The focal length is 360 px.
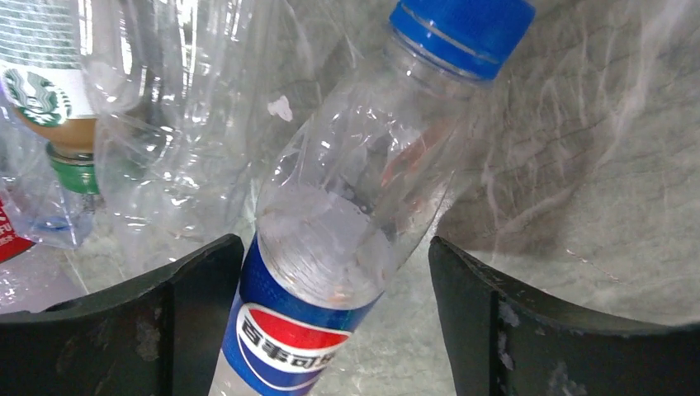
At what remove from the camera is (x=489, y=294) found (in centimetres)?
8.6

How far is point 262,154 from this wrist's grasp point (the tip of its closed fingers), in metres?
0.06

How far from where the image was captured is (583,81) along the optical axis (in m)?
0.11

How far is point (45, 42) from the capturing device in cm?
12.5

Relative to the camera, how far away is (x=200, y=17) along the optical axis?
0.487 ft

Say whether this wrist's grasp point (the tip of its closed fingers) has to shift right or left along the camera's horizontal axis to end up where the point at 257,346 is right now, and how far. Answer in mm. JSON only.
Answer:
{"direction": "left", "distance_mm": 29}

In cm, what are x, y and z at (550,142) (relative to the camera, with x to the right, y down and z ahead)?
(6.7, -1.9, 11.7)

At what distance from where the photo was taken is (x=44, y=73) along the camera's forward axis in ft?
0.43

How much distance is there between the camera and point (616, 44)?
99 mm

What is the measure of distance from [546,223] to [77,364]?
140 mm

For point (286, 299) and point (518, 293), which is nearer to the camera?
point (518, 293)

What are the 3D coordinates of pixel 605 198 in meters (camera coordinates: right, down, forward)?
(0.086, -0.001, 0.118)

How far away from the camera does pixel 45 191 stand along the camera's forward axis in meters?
0.23

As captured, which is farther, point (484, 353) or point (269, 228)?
point (269, 228)

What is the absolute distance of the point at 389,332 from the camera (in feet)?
0.63

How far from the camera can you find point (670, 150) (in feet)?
0.34

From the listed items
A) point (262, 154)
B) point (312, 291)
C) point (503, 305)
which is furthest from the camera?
point (262, 154)

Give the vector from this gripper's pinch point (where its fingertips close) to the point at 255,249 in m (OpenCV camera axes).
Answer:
(-0.026, 0.000, -0.026)

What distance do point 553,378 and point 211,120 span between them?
0.544ft

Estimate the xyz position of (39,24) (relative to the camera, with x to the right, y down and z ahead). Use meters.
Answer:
(-0.107, -0.061, 0.122)

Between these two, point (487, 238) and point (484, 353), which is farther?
point (487, 238)

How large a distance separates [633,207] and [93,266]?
14.77 inches

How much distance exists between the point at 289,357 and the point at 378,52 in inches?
4.57

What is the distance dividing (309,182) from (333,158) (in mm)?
11

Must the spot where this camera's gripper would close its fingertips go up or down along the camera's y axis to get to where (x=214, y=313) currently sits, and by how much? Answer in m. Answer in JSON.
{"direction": "down", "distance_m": 0.020}

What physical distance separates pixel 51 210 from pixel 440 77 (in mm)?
258

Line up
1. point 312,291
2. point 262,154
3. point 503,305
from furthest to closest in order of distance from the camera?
point 262,154
point 312,291
point 503,305
